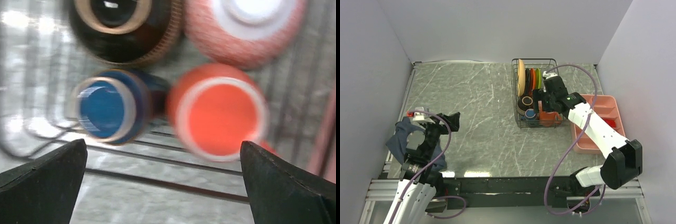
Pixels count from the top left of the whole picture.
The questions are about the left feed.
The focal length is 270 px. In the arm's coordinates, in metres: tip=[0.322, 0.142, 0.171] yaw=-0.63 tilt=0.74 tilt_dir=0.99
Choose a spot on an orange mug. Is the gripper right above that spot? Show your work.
Orange mug: at (219, 111)
Spot straight below the gripper: (173, 109)
Error right in the picture ≈ 0.035 m
Error up in the picture ≈ 0.015 m
Picture right, in the arm's axes = (cos(yaw), sin(yaw)) = (cos(-0.63), sin(-0.63)) = (0.808, -0.589)
Picture up, in the arm's axes = (-sin(yaw), cos(yaw)) = (0.589, 0.808)
Move = error right × picture right + error up × picture up = 0.035 × (0.808, -0.589) + 0.015 × (0.589, 0.808) = (0.037, -0.008) m
Goal = tip + move = (0.322, 0.142) + (0.037, -0.008) = (0.359, 0.134) m
Length of the move = √(0.037² + (-0.008)²) = 0.038 m
Lined up (within 0.02 m)? 0.038 ≥ 0.02, so no
